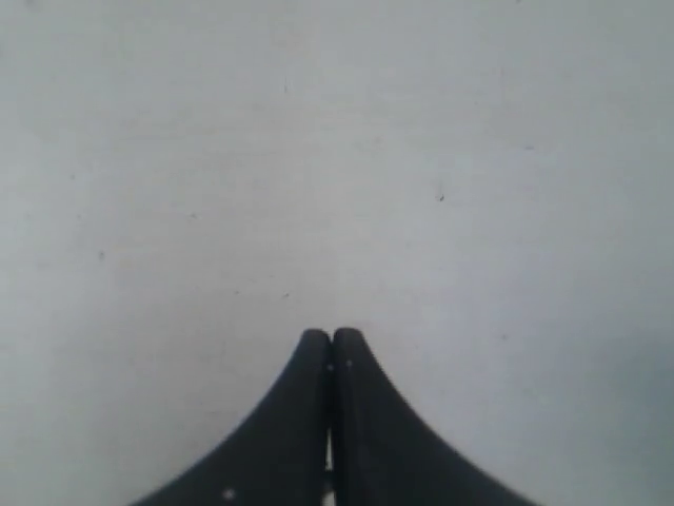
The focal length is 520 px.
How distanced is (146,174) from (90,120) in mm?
37

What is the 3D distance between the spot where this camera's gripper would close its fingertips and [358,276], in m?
0.106

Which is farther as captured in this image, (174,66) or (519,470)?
(174,66)

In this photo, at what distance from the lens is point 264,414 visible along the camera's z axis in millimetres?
80

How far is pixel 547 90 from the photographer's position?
0.234 metres

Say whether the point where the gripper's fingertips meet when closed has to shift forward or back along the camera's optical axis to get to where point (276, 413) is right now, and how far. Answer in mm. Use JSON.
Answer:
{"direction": "back", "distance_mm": 40}

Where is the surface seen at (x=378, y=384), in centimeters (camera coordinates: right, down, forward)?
(0.7, 2.6, 9.0)

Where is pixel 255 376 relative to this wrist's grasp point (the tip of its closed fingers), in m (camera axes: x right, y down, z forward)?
(-0.033, 0.030, 0.100)

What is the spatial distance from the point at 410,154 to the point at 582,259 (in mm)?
86

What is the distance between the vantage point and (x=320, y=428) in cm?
7.8

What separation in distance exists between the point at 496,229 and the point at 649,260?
0.064 meters

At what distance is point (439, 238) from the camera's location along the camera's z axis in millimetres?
226

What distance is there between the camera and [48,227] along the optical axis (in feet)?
0.766

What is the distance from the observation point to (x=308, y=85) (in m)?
0.237

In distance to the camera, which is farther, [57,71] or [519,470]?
[57,71]

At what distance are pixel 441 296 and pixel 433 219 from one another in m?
0.034

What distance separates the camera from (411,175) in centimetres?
23.1

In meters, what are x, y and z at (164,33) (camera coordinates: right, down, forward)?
(-0.079, -0.092, 0.242)

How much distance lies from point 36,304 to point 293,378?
185mm

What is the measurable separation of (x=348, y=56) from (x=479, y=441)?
175mm

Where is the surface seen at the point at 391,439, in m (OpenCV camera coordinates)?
(0.008, 0.029, 0.074)

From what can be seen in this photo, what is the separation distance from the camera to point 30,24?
0.801 ft

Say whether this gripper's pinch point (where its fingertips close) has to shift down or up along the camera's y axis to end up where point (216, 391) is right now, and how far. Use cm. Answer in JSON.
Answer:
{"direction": "down", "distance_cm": 3.6}

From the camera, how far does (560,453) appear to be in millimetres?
210
